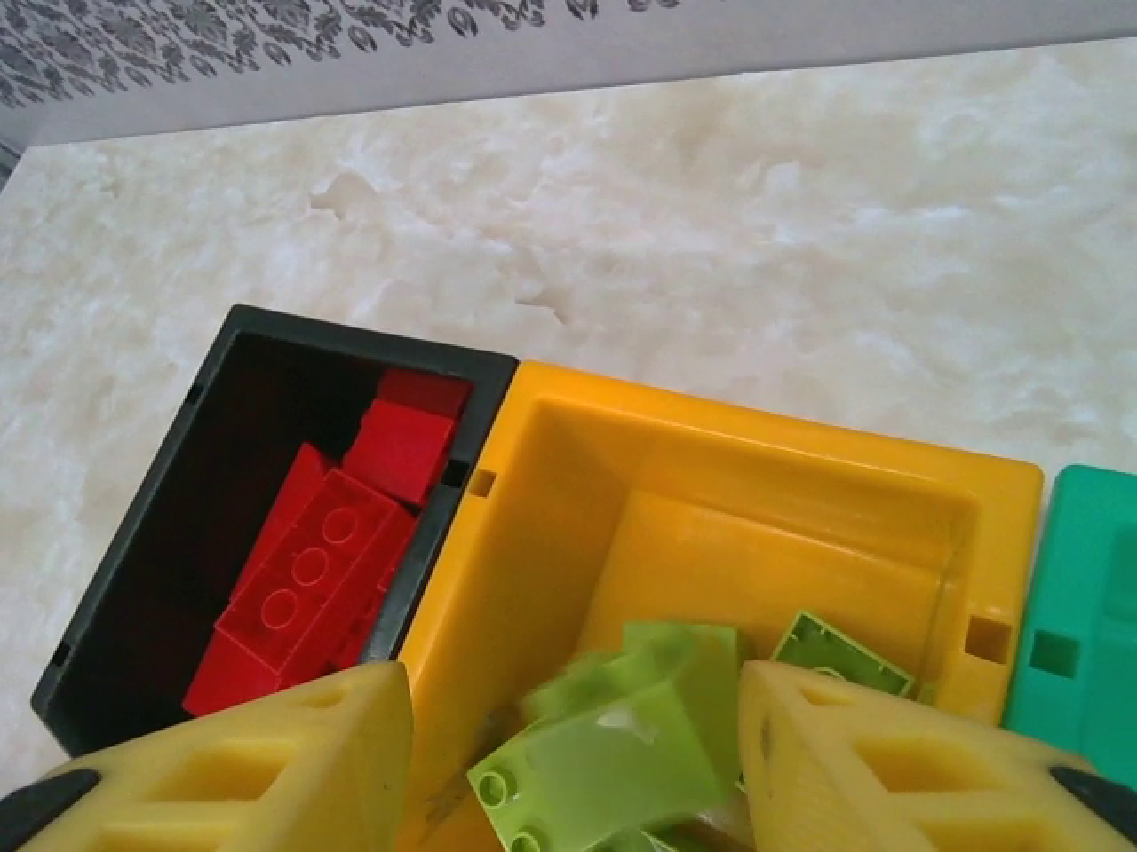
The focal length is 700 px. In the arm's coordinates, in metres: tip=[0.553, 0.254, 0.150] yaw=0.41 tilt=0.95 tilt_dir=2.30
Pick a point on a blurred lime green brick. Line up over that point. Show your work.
Blurred lime green brick: pixel (613, 719)
Going straight down, the gripper lands at: (709, 721)
Error right in the picture ≈ -0.022 m
Error up in the picture ≈ 0.001 m
Picture right, in the arm's axes = (cos(yaw), sin(yaw)) = (cos(0.41), sin(0.41)) = (0.917, 0.399)
Picture up, in the arm's axes = (-sin(yaw), cos(yaw)) = (-0.399, 0.917)
Move = error right · picture right + error up · picture up = -0.022 · (0.917, 0.399) + 0.001 · (-0.399, 0.917) = (-0.021, -0.008) m
Target = tip + move = (0.553, 0.254) + (-0.021, -0.008) = (0.532, 0.246) m
Length of the move = √((-0.021)² + (-0.008)²) = 0.022 m
Already lined up (within 0.02 m)? 0.022 ≥ 0.02, so no
